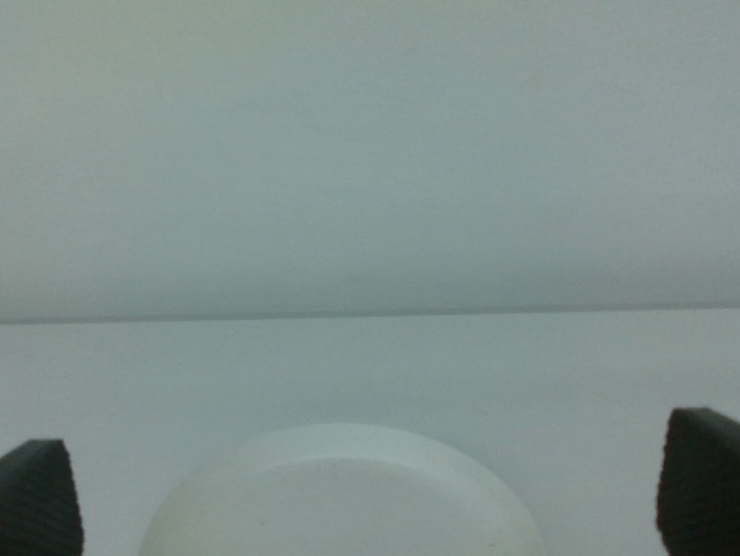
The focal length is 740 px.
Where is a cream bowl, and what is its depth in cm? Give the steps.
Location: (340, 512)
Edge pixels: (160, 508), (526, 508)
Size in pixels = 526 - 160 = 366 px
Physical size: about 19.2 cm
Distance from the camera = focal length * physical size / size in pixels = 740 * 19.2 / 366 = 38.8 cm
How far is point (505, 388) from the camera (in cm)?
51.6
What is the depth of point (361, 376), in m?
0.529
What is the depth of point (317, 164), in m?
0.603
